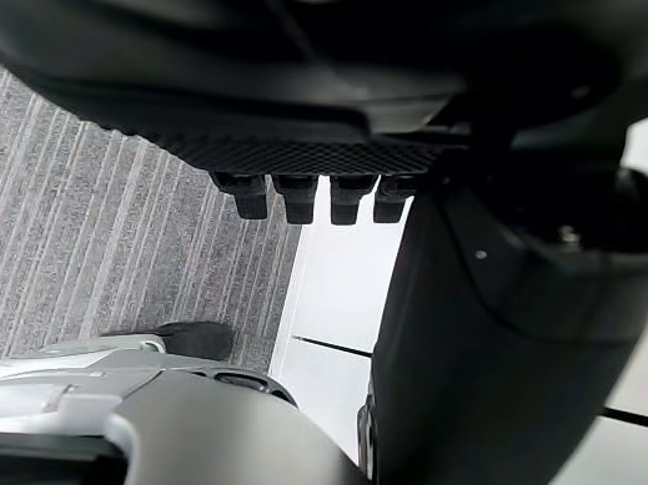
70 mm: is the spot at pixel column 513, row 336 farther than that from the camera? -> no
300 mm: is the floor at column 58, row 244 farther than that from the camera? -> yes
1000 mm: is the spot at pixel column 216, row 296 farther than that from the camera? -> no
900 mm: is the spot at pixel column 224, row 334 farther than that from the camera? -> no
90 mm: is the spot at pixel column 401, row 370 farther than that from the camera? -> no
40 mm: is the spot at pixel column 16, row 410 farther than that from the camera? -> yes
